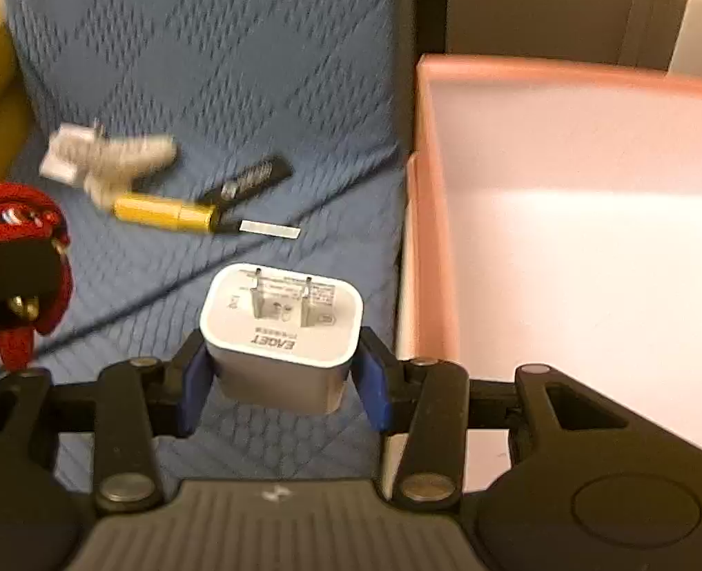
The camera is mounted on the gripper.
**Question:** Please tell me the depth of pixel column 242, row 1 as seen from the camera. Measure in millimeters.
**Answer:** 313

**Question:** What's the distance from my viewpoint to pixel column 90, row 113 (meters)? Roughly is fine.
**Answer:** 0.39

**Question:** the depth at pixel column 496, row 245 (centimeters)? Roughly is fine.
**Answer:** 35

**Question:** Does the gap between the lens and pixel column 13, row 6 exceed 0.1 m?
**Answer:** yes

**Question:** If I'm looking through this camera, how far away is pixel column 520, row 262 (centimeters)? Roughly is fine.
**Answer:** 34

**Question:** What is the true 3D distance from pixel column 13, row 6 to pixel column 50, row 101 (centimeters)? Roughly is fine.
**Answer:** 10

